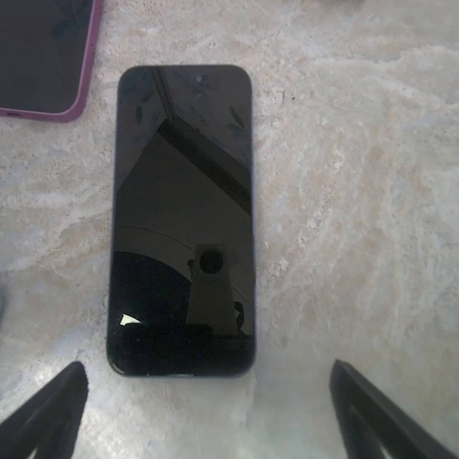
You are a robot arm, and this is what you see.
Q1. Are both of these false from the camera's view: 'the phone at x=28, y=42 is right of the gripper' and 'the gripper is left of the phone'?
A1. Yes

Q2. Suppose the phone moved straight down the image without any sideways drift. Would it end up in the right half of the frame?
A2. No

